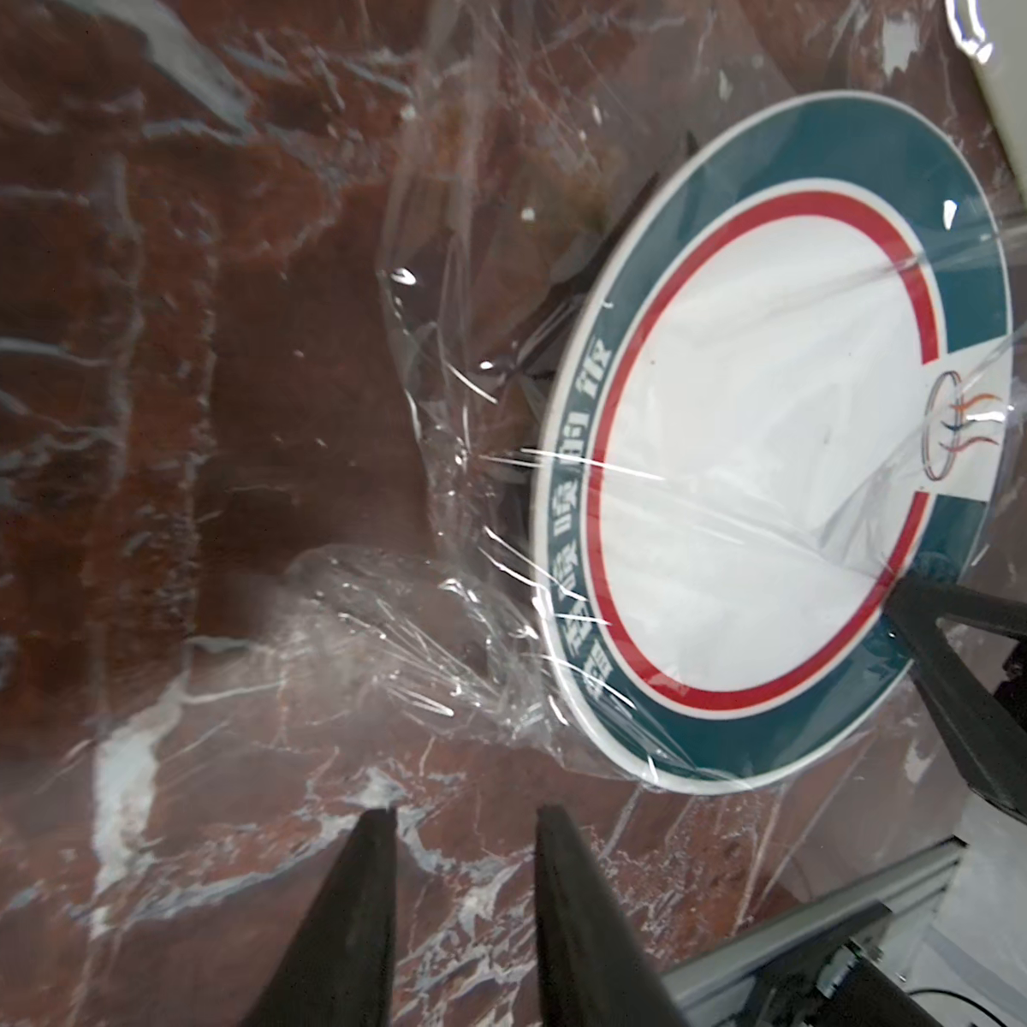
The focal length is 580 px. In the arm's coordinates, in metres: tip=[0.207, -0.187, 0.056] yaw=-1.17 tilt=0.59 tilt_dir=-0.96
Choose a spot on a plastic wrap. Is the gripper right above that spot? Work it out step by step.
Plastic wrap: pixel (802, 468)
Where the gripper would land: (354, 684)
Gap right in the picture ≈ 0.151 m
Gap up in the picture ≈ 0.027 m
Picture right, in the arm's axes = (cos(yaw), sin(yaw)) = (cos(-1.17), sin(-1.17)) = (0.390, -0.921)
Picture up, in the arm's axes = (-sin(yaw), cos(yaw)) = (0.921, 0.390)
Move = gap right · picture right + gap up · picture up = 0.151 · (0.390, -0.921) + 0.027 · (0.921, 0.390) = (0.084, -0.129) m
New position = tip + move = (0.207, -0.187) + (0.084, -0.129) = (0.291, -0.316) m
Length of the move = √(0.084² + (-0.129)²) = 0.154 m
Lined up (within 0.02 m)? 0.154 ≥ 0.02, so no
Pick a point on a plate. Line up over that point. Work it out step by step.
Plate: pixel (773, 425)
Where the gripper would land: (354, 684)
Gap right in the picture ≈ 0.132 m
Gap up in the picture ≈ 0.042 m
Picture right, in the arm's axes = (cos(yaw), sin(yaw)) = (cos(-1.17), sin(-1.17)) = (0.390, -0.921)
Picture up, in the arm's axes = (-sin(yaw), cos(yaw)) = (0.921, 0.390)
Move = gap right · picture right + gap up · picture up = 0.132 · (0.390, -0.921) + 0.042 · (0.921, 0.390) = (0.090, -0.105) m
New position = tip + move = (0.207, -0.187) + (0.090, -0.105) = (0.297, -0.292) m
Length of the move = √(0.090² + (-0.105)²) = 0.138 m
Lined up already (within 0.02 m)? 0.138 ≥ 0.02, so no
